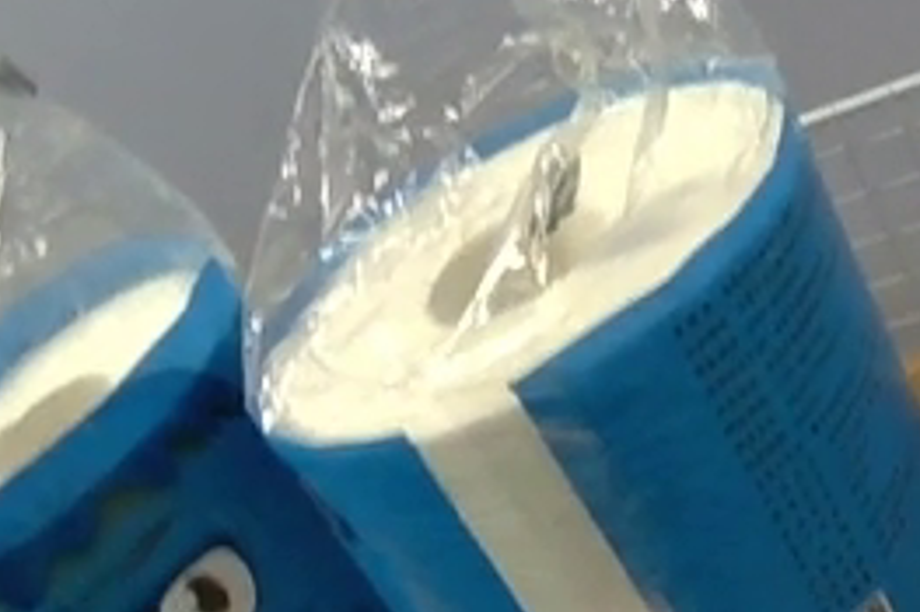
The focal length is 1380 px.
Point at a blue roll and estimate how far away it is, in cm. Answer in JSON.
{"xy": [624, 463], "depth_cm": 21.0}
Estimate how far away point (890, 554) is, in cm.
24.0
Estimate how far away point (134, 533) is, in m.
0.280
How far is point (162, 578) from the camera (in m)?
0.285
